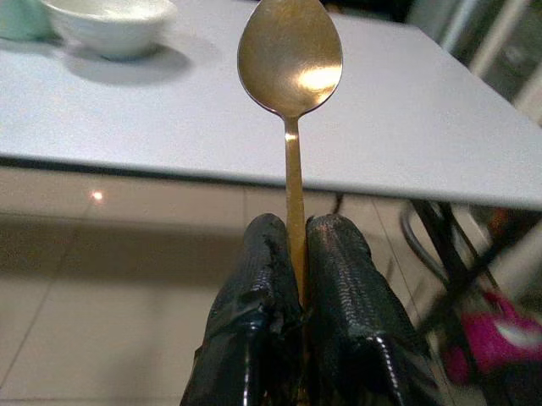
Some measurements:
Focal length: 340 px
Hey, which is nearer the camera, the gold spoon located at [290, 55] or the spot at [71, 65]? That would be the gold spoon located at [290, 55].
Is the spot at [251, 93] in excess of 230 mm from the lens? No
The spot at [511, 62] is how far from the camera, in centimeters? About 107.1 cm from the camera.
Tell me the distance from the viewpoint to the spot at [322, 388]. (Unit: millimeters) The depth is 63 mm.
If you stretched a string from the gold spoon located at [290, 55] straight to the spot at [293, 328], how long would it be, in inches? About 3.9 in, straight-line.
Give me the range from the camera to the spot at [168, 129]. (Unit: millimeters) About 341 mm.
